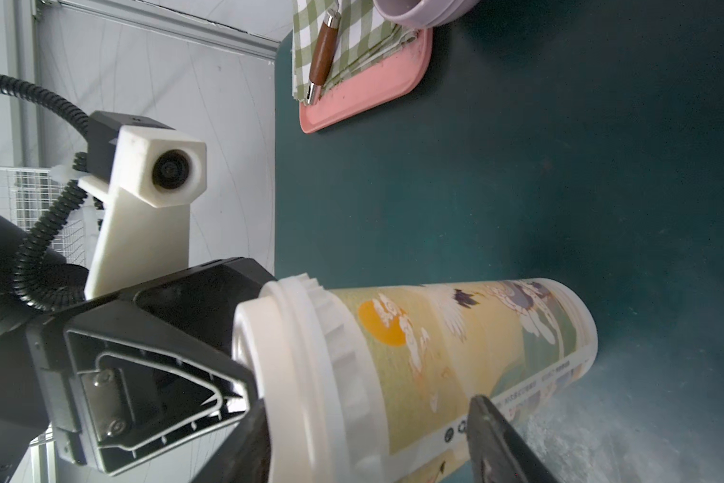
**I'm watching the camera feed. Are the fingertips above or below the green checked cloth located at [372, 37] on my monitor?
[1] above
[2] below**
2

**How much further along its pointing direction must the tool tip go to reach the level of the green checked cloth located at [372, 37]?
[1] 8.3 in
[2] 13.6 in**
2

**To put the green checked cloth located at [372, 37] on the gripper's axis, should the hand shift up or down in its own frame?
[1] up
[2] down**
1

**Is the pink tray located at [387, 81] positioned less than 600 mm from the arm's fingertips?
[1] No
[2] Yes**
2

